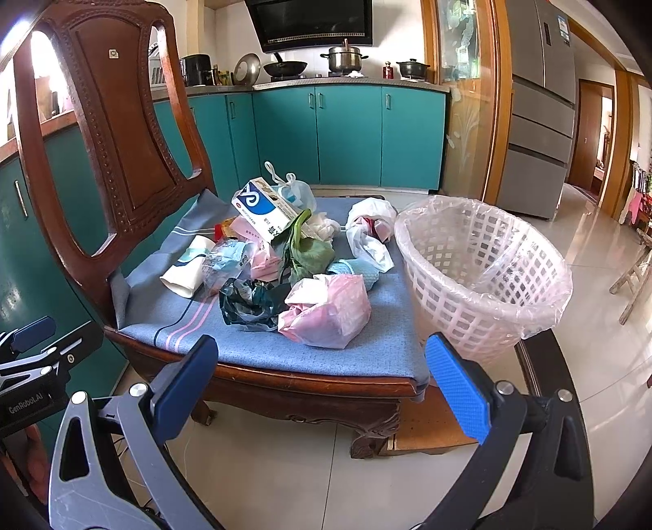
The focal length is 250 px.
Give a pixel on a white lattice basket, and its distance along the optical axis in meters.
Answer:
(485, 277), 0.413 meters

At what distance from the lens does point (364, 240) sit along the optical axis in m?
0.329

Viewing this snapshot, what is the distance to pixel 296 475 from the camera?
421 millimetres

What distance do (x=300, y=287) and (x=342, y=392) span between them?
0.349 feet

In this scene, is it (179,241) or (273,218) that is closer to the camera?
(273,218)

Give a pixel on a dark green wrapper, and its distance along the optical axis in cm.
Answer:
[248,303], 24.3 cm

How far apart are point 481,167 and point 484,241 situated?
2.636 ft

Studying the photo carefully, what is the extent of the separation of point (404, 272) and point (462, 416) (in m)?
0.259

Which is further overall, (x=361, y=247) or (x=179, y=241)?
(x=179, y=241)

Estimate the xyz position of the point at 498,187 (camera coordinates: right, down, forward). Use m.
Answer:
(0.970, -0.428, 1.092)

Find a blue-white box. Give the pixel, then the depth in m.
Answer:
(261, 208), 0.310 m

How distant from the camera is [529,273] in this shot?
321mm

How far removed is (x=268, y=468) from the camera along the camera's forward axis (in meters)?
0.433

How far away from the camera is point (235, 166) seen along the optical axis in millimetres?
1285

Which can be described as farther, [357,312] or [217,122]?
[217,122]

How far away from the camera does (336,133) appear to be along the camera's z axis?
144.7 centimetres

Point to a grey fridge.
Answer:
(542, 114)

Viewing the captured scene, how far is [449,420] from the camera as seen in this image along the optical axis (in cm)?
32.5

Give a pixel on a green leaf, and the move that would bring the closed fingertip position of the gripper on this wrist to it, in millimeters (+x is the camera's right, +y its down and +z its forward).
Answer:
(305,248), offset (-21, -55, 158)

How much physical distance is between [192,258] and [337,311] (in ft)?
0.743

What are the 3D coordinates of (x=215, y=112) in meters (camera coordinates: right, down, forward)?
(-0.526, -0.750, 0.984)

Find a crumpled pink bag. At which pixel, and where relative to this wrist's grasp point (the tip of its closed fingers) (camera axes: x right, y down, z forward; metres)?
[326, 312], offset (0.002, 0.003, 0.080)

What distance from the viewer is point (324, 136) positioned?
4.815 ft
